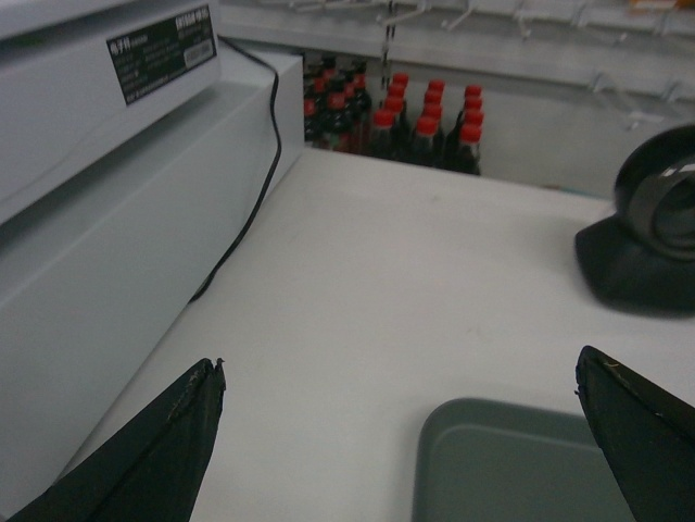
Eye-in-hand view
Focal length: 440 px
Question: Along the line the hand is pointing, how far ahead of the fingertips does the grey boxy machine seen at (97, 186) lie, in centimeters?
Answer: The fingertips would draw even with the grey boxy machine seen at (97, 186) after a forward move of 15.3 centimeters.

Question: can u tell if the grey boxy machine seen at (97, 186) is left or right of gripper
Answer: Aligning the TCP with the grey boxy machine seen at (97, 186) requires a shift to the left.

